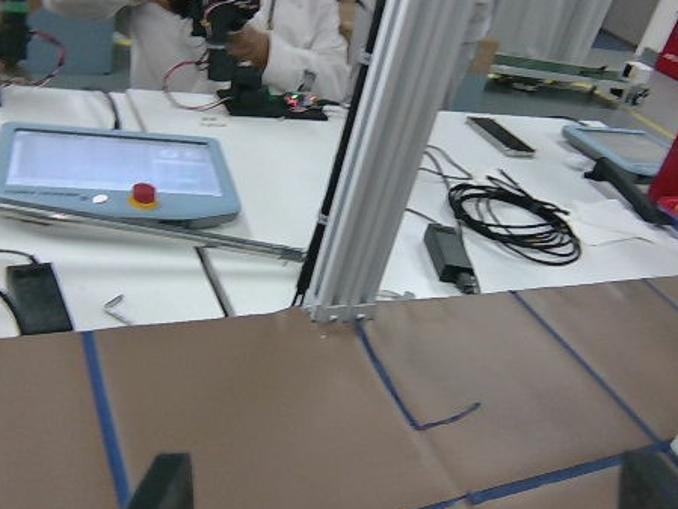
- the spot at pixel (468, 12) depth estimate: 52.2 cm.
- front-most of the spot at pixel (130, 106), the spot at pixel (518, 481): The spot at pixel (518, 481).
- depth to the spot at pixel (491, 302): 71.1 cm.
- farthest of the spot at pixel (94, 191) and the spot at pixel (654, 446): The spot at pixel (94, 191).
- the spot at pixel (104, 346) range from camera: 54.4 cm.
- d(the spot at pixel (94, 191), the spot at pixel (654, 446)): 62.9 cm.
